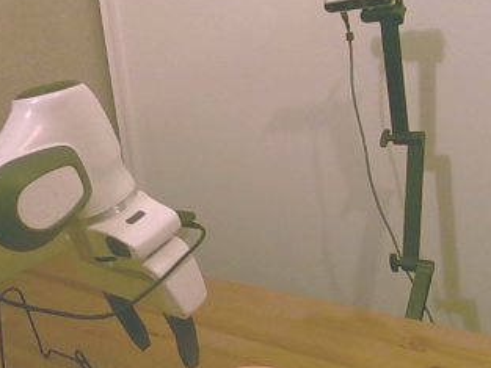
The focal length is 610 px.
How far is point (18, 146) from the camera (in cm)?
55.6
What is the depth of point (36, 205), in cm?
54.1
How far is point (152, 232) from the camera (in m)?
0.596
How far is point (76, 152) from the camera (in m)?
0.574
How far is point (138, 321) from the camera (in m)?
0.751
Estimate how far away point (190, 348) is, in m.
0.683
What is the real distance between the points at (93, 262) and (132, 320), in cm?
9.3
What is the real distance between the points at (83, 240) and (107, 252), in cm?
2.9
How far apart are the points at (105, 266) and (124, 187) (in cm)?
11.4
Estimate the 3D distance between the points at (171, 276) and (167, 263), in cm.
1.3
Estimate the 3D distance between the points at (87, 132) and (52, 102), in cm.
4.4
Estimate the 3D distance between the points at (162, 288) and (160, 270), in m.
0.033
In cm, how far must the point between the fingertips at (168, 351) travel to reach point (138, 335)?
4.4
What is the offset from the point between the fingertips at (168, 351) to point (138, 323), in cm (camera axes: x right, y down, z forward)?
-3.6, -2.9, 1.9
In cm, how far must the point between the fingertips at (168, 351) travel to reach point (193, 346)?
5.6
